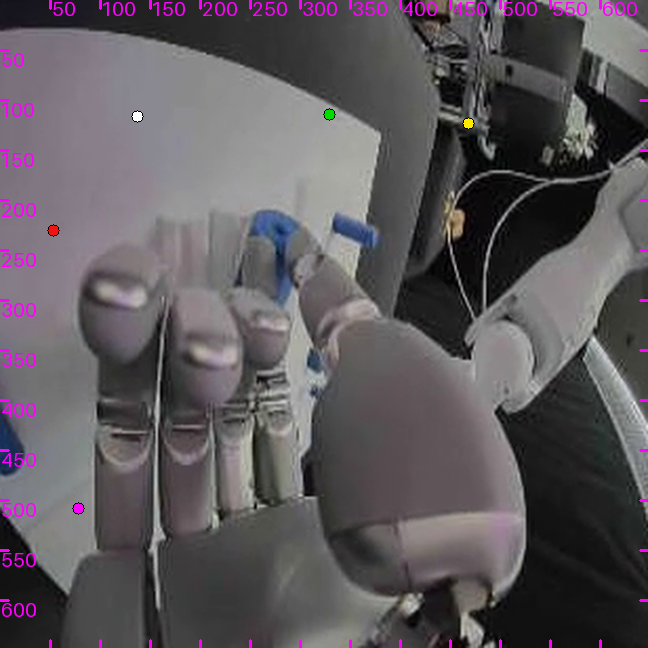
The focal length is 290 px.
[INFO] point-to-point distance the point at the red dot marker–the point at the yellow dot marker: 1264 millimeters
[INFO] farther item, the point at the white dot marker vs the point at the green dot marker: The point at the green dot marker
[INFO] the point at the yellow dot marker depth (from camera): 948 millimeters
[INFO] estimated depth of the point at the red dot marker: 77 millimeters
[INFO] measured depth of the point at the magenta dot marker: 110 millimeters
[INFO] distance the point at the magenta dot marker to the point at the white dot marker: 171 millimeters
